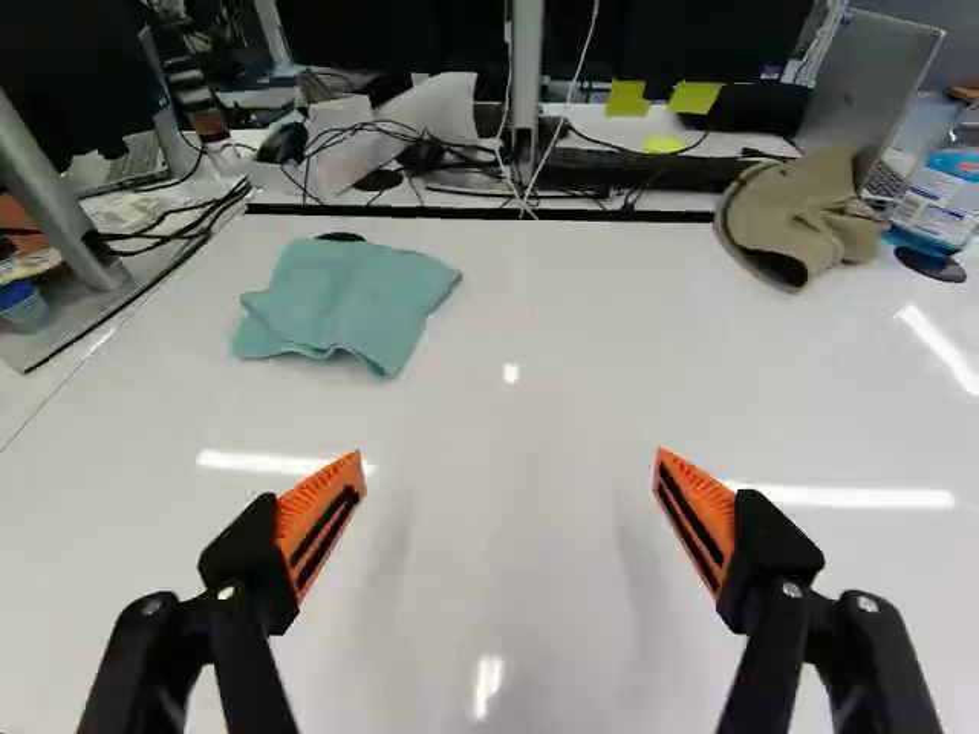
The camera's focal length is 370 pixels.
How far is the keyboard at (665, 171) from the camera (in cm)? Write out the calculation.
Actual size ≈ 32.3 cm
Opposite edges: (544, 166), (738, 175)
Size in the image = sqrt((738 - 544)^2 + (175 - 166)^2) = 194 px
Depth = focal length * actual size / size in the image = 370 * 32.3 / 194 = 61.6 cm
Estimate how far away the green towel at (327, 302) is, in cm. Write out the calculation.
Actual size ≈ 18.9 cm
Opposite edges: (250, 292), (426, 317)
Size in the image = sqrt((426 - 250)^2 + (317 - 292)^2) = 178 px
Depth = focal length * actual size / size in the image = 370 * 18.9 / 178 = 39.3 cm
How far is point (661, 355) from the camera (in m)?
0.37
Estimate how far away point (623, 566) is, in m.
0.24
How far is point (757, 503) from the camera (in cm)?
12.4
